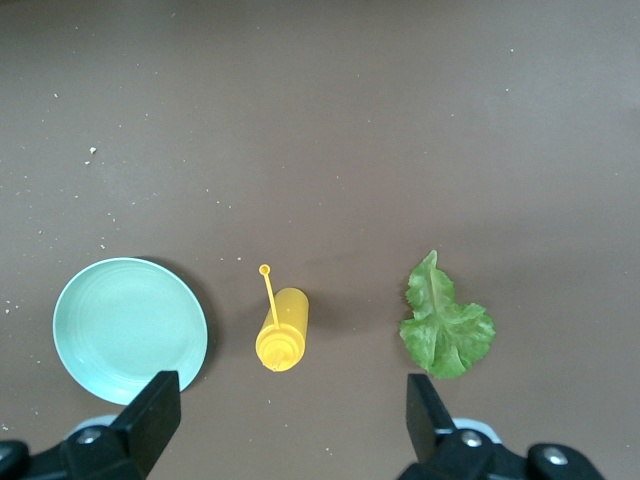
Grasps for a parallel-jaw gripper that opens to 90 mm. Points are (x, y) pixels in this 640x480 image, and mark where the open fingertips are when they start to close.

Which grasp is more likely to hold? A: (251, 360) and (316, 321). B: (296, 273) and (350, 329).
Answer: A

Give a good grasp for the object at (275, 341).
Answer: [[245, 346], [317, 326]]

